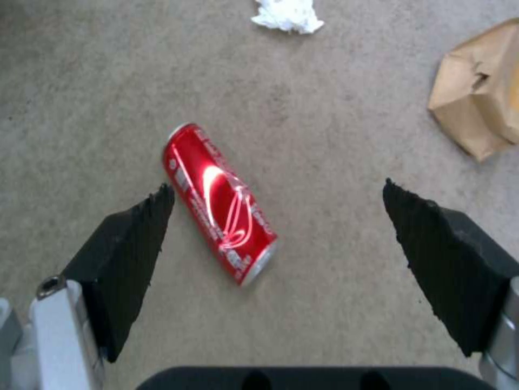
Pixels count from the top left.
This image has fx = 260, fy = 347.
Q: Please work out how wide the red soda can at <219, 201> is. Answer in cm. Format: JSON
A: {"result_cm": 6.3}
Q: Looking at this photo, what's the depth of the paper bag at <481, 89>? Answer in cm. Format: JSON
A: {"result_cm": 35.8}
Q: Distance, the paper bag at <481, 89> to the red soda can at <219, 201>? Answer in cm. Format: JSON
A: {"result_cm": 37.3}
Q: Estimate the distance between the camera and the red soda can at <219, 201>. Answer in cm. Format: JSON
A: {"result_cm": 27.5}
